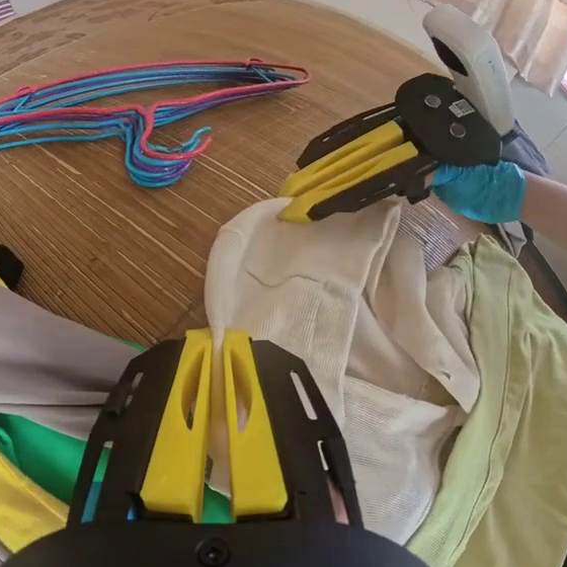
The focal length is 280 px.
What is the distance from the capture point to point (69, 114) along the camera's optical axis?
0.235 m

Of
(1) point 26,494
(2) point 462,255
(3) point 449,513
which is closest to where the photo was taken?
(1) point 26,494

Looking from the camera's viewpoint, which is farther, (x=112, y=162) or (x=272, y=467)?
(x=112, y=162)

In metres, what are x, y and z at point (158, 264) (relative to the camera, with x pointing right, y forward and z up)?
(-0.103, 0.226, 0.018)

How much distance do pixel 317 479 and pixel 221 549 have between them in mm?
30

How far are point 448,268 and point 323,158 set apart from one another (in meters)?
0.170

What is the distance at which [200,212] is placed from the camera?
0.861 feet

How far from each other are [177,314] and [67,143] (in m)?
0.278

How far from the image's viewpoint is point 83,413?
122 millimetres

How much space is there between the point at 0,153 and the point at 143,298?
12.83 inches

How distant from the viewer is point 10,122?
8.50 inches

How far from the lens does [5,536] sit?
58 millimetres

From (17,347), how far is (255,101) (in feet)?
1.408

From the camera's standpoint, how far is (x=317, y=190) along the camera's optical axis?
19.0 cm

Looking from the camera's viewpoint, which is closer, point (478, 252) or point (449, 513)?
point (449, 513)

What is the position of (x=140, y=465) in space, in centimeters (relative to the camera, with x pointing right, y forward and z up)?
(-3.5, 5.6, -4.5)

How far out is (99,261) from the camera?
0.212 meters

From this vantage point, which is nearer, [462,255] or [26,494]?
[26,494]

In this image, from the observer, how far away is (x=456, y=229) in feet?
1.218

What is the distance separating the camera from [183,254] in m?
0.236

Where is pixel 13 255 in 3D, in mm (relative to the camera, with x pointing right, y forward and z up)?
(-227, 175, 35)

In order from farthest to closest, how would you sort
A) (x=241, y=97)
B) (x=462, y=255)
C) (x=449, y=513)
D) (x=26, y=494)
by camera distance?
(x=241, y=97), (x=462, y=255), (x=449, y=513), (x=26, y=494)

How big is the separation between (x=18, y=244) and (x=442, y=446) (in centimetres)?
41.8
